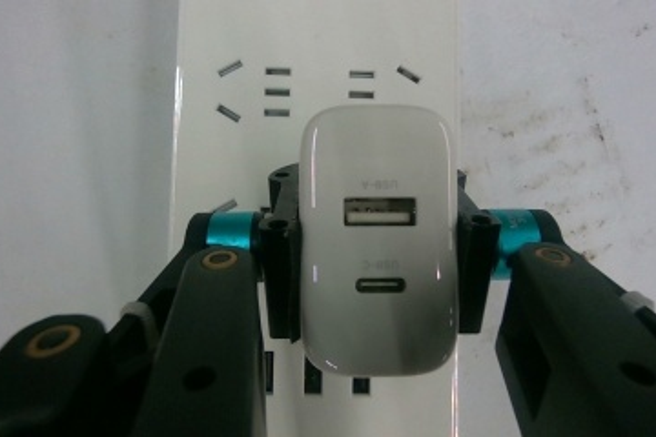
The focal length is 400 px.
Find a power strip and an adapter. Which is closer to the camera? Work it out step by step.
Power strip: pixel (285, 59), depth ≈ 11.9 cm
Adapter: pixel (378, 195), depth ≈ 8.8 cm
Depths: 8.8 < 11.9
Answer: adapter
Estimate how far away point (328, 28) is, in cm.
12.0
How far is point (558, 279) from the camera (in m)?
0.069
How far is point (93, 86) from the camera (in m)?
0.146
